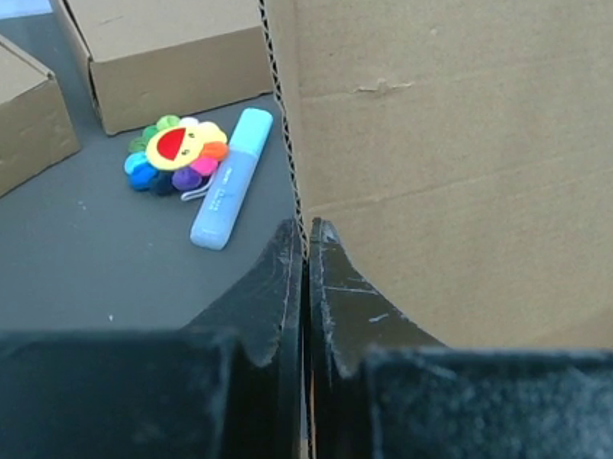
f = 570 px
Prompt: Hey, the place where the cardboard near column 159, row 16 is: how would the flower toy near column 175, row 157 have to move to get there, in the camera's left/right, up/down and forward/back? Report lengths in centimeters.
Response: Left 2.0 cm; up 10.4 cm; forward 3.8 cm.

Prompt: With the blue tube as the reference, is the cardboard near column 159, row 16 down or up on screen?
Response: Up.

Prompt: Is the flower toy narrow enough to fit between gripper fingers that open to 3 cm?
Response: No.

